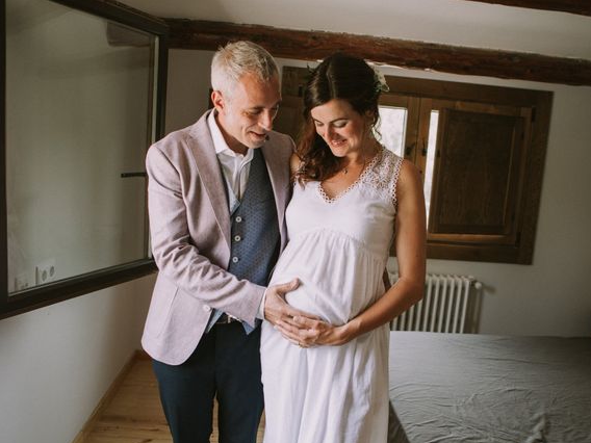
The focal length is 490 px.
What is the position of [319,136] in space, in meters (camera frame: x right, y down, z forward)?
(0.07, -0.25, 1.43)

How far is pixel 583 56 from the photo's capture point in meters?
3.30

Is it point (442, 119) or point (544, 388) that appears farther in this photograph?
point (442, 119)

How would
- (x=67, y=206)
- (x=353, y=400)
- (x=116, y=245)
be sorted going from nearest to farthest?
(x=353, y=400) → (x=67, y=206) → (x=116, y=245)

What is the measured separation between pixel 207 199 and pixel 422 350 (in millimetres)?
1656

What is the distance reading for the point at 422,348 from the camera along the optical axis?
254 centimetres

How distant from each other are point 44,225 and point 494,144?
9.67 feet

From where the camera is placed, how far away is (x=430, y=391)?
211cm

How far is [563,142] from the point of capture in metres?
3.54

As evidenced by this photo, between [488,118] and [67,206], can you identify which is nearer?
[67,206]

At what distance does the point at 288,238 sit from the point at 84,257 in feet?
4.16

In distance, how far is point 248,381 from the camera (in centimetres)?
147

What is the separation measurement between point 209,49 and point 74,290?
187cm

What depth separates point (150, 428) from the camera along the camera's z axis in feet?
8.35

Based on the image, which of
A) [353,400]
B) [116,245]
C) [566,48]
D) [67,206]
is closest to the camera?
[353,400]

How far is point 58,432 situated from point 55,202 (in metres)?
1.02

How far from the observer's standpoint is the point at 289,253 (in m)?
1.34

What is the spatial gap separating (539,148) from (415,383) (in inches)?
86.8

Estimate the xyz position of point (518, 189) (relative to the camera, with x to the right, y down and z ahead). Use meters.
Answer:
(1.64, -0.23, 3.57)

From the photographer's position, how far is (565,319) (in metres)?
3.78

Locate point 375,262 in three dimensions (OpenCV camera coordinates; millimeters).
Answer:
(213, 110, 1304)

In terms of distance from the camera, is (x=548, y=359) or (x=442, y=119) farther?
(x=442, y=119)

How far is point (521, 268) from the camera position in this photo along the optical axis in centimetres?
367
